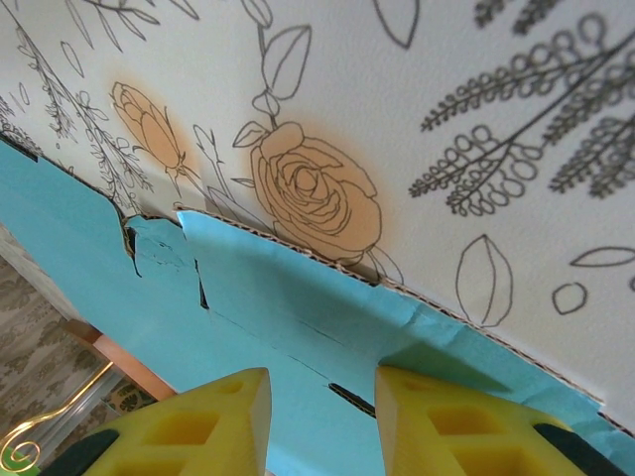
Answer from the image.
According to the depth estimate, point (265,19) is five centimetres from the camera.
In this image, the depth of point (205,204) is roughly nine centimetres.
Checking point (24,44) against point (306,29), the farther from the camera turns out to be point (24,44).
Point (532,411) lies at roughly seven centimetres from the camera.
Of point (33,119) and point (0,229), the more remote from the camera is point (0,229).
